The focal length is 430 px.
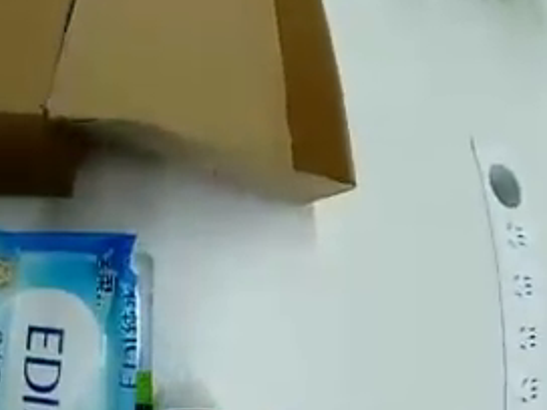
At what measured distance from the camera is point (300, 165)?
258 mm

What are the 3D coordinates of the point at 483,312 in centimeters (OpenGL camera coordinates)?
(16.0, -7.4, -28.1)

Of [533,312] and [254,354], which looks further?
[533,312]

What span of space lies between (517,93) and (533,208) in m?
0.141

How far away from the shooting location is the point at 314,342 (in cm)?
23.6

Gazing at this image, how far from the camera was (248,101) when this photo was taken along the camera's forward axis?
9.85 inches

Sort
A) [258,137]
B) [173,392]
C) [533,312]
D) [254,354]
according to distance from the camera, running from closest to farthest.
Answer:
1. [173,392]
2. [254,354]
3. [258,137]
4. [533,312]

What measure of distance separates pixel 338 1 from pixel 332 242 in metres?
0.236

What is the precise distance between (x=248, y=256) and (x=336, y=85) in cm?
11.8

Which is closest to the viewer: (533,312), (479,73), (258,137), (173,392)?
(173,392)

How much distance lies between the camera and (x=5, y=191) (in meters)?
0.207

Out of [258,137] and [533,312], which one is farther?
[533,312]

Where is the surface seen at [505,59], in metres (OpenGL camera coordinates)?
(0.277, 0.173, -0.422)

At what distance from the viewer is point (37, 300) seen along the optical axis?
165mm

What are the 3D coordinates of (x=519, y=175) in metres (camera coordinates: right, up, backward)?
(0.233, 0.033, -0.350)

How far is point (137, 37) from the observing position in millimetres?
196

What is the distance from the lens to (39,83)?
0.244 m

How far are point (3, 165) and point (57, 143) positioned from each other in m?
0.040

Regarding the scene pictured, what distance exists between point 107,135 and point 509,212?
0.319 meters

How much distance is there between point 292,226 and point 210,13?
0.472ft

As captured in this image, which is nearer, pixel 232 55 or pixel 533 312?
pixel 232 55

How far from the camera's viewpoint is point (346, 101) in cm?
31.1

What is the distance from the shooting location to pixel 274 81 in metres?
0.279
